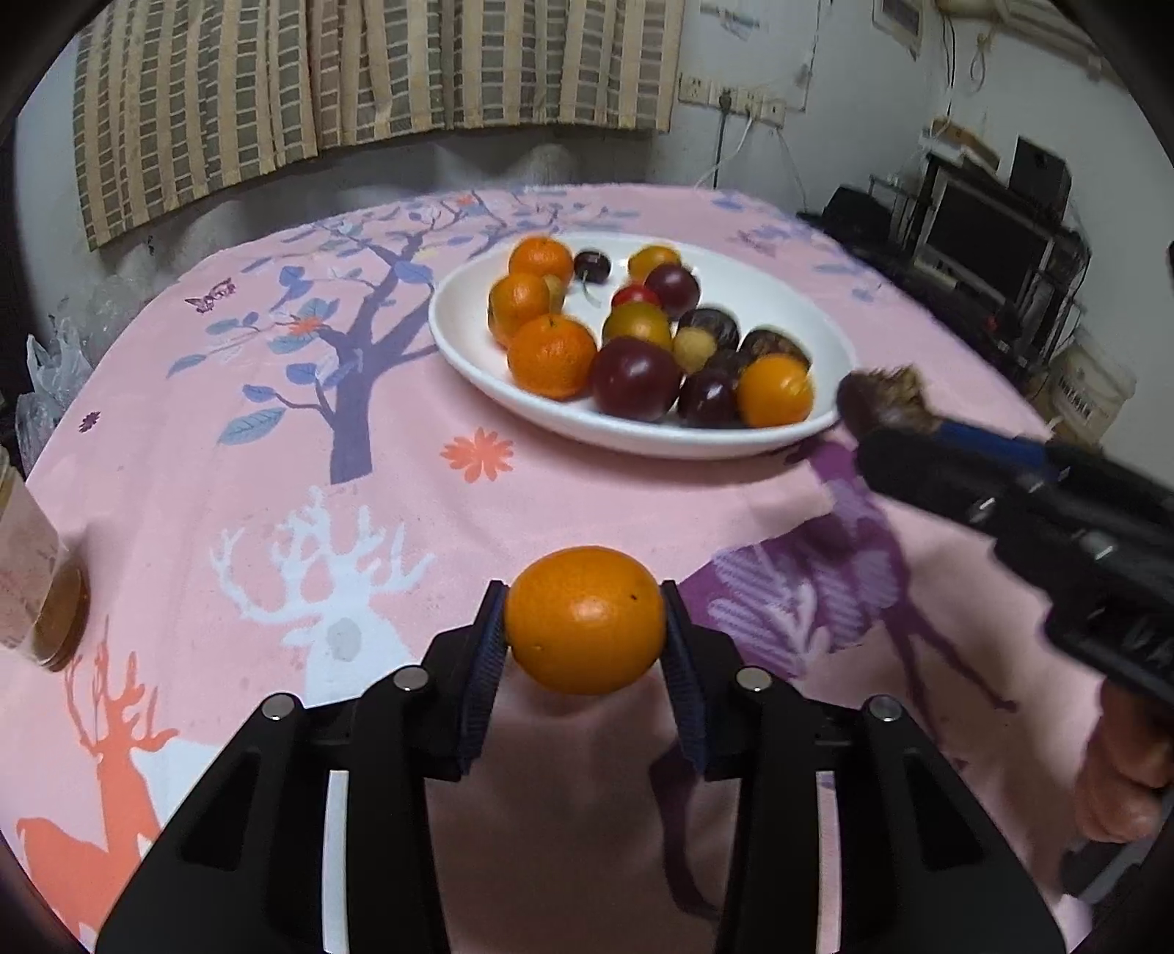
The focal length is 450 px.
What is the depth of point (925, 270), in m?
0.846
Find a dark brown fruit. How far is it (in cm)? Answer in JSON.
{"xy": [633, 376], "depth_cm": 18.5}
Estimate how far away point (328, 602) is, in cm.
14.4
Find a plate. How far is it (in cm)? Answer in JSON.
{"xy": [735, 286], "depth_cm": 31.5}
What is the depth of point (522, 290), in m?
0.223
